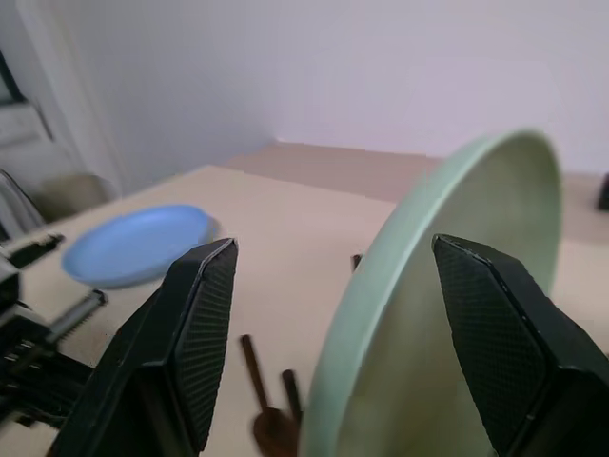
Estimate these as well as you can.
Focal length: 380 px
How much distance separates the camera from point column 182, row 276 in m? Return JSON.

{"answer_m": 0.073}

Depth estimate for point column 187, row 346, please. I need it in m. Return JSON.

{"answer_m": 0.063}

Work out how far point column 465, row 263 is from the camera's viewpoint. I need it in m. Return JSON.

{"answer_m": 0.084}

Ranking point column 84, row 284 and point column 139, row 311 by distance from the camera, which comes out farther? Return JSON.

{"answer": "point column 84, row 284"}

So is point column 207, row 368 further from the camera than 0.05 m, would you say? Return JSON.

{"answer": true}

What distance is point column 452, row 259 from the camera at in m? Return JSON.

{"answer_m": 0.090}

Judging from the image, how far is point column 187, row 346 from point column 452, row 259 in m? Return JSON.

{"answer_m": 0.063}

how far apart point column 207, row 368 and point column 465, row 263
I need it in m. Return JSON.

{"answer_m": 0.059}

